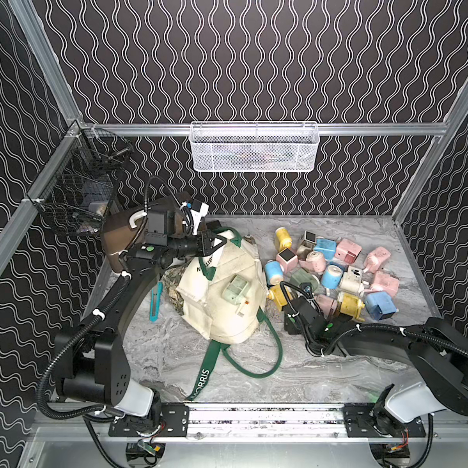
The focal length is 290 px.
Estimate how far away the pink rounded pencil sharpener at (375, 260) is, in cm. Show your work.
Actual size ≈ 10.9 cm
Edge pixels: (364, 272), (386, 249)
Size in pixels = √((386 − 364)² + (272 − 249)²) = 32 px
Distance = focal length × actual size / size in pixels = 290 × 10.9 / 32 = 98.8 cm
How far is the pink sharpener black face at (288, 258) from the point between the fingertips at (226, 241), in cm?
28.4
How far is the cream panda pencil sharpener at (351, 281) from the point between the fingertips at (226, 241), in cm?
46.7
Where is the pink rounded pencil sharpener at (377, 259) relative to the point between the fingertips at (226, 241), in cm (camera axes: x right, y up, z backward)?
50.8, -5.8, -19.4
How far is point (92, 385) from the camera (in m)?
0.445
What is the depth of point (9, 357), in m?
0.676
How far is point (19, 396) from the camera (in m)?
0.710
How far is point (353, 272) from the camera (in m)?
0.999
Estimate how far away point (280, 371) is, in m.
0.844
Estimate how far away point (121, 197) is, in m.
1.192
